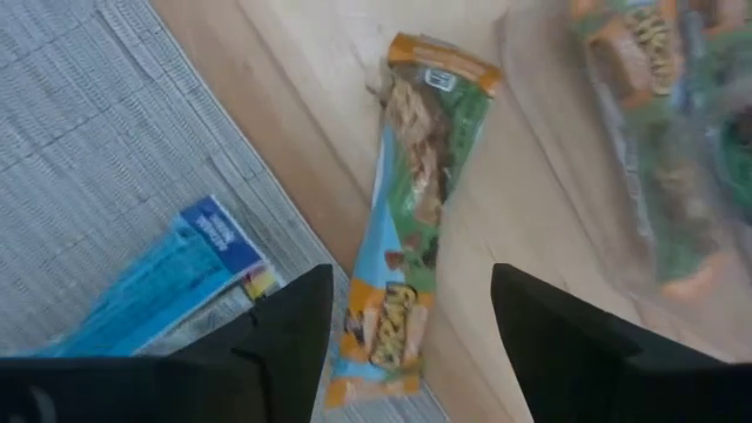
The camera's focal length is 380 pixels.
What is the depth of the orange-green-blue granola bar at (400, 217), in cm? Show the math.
Physical span ≈ 14.3 cm
Edges: (352, 399), (447, 44)
Span in pixels = √((447 − 352)² + (399 − 44)²) = 367 px
Depth = focal length × physical span / span in pixels = 380 × 14.3 / 367 = 14.8 cm
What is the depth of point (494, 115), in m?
0.158
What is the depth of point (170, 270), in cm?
12.3
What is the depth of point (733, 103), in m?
0.147
